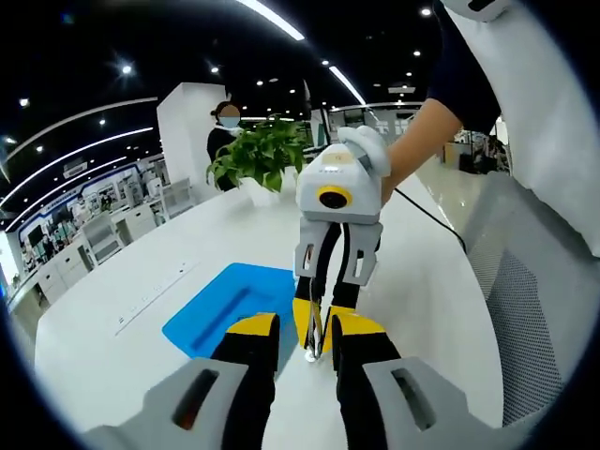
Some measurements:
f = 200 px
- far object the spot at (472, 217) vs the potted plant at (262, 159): the potted plant at (262, 159)
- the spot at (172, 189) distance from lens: 2.11m
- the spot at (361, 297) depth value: 0.26m
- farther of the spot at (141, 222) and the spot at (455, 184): the spot at (455, 184)
